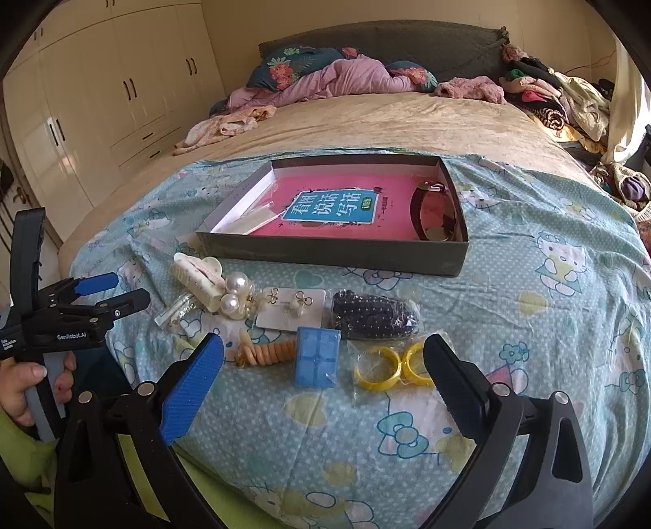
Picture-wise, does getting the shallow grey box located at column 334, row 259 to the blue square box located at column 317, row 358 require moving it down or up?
Down.
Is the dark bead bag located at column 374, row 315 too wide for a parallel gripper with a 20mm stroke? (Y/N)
Y.
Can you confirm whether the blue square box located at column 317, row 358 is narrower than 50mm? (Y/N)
Y.
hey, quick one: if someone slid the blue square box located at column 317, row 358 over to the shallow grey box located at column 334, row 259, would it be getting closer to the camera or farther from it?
Farther.
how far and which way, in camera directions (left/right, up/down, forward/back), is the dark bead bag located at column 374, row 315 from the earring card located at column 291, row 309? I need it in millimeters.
Right 68mm, then down 0mm, then back 29mm.
